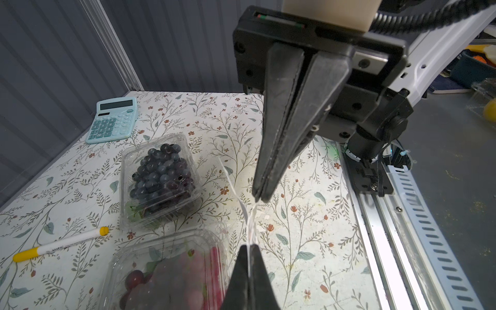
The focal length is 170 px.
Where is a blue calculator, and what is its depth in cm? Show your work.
Location: (116, 116)
Edges: (93, 122), (137, 116)
Span in the image = √((137 - 93)² + (122 - 116)²) = 44 px
Actual span ≈ 12.7 cm
Depth = focal length · actual span / span in the image = 170 · 12.7 / 44 = 49.1 cm
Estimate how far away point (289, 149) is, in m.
0.091
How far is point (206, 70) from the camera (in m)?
0.643
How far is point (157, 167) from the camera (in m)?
0.333
